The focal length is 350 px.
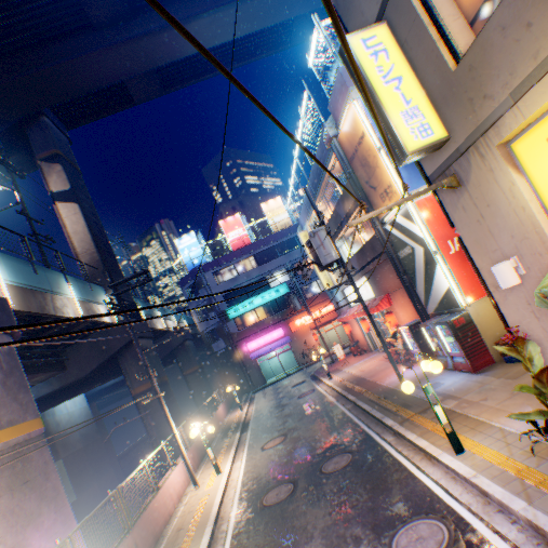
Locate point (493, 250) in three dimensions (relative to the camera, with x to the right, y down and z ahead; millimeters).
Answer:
(4005, -415, 6179)

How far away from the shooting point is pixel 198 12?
2266cm

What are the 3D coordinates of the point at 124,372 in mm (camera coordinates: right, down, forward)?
(-9227, 6188, 21574)

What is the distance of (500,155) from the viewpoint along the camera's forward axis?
5284 mm

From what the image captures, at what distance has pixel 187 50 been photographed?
24.5 metres

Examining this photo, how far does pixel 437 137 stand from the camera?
6.10 metres

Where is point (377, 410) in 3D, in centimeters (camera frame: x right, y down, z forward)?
(402, 529, 1295)

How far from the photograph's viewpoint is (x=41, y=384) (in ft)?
68.1

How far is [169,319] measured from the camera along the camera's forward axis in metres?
35.6

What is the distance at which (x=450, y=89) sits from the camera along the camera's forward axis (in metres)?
5.71

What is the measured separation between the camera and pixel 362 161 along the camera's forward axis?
1487 centimetres

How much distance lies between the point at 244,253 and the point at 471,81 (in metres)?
37.3

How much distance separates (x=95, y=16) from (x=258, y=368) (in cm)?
3284

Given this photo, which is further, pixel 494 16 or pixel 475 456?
pixel 475 456

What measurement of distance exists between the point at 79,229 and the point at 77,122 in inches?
412

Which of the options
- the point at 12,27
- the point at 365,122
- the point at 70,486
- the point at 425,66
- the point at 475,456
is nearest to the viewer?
the point at 425,66

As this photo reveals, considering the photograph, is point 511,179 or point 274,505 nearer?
point 511,179

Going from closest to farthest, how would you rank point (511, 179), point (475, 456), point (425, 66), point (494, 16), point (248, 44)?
point (494, 16), point (511, 179), point (425, 66), point (475, 456), point (248, 44)

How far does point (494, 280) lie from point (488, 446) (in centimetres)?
385

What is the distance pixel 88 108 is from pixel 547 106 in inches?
1213

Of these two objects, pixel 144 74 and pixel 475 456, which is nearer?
pixel 475 456

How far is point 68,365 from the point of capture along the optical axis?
21.0 m

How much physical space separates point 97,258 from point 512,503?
23850 millimetres
